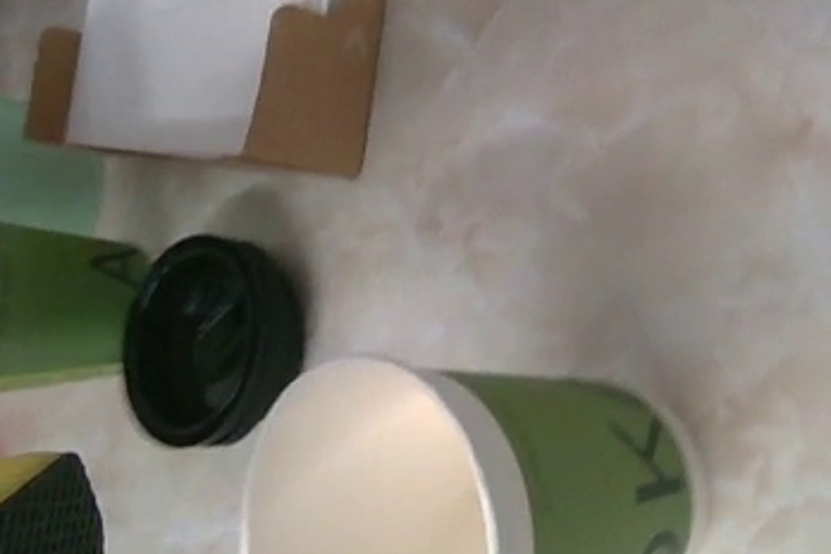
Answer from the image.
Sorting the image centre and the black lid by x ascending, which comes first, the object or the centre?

the object

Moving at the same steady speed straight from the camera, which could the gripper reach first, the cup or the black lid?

the cup

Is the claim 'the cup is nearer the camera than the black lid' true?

yes

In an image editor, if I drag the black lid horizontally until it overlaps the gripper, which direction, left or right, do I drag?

right

